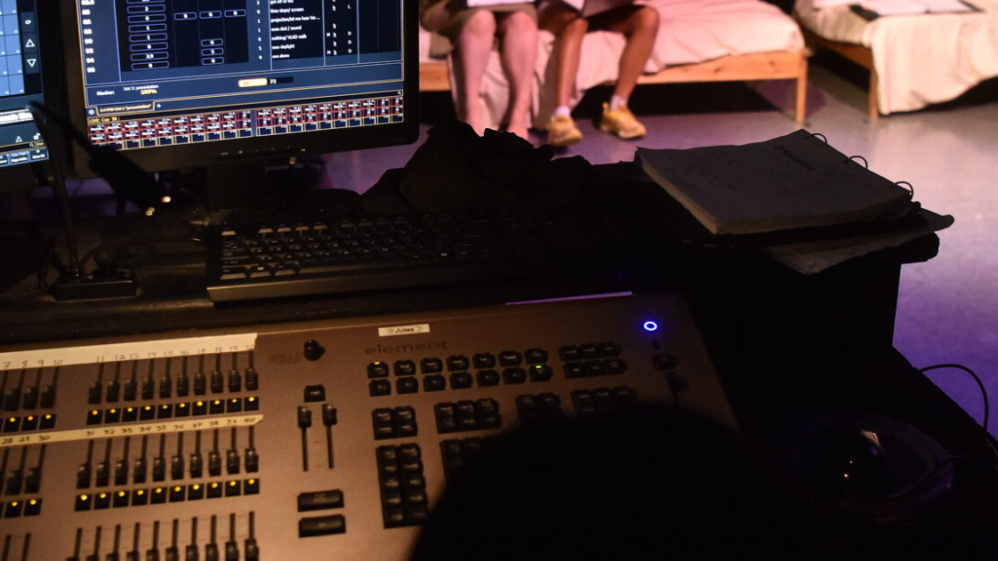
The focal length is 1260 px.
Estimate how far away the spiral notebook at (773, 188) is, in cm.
143.8
